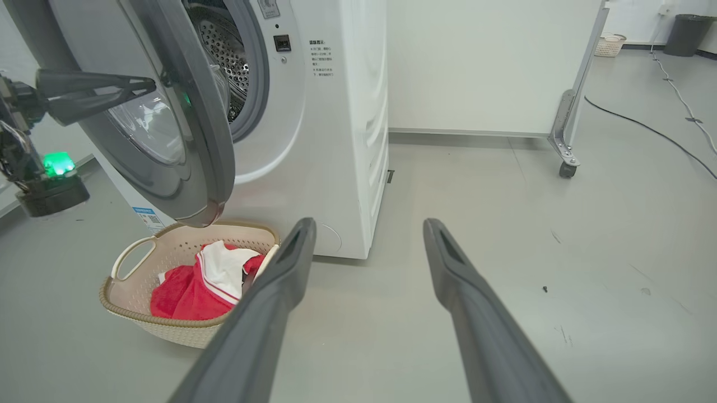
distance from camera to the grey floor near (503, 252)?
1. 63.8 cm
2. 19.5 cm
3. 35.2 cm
1.
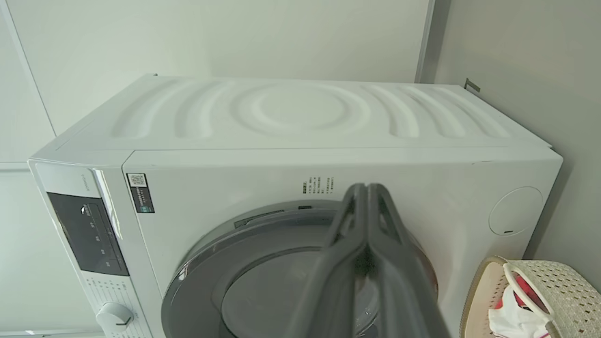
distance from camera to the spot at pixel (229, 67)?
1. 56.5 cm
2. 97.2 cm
2.
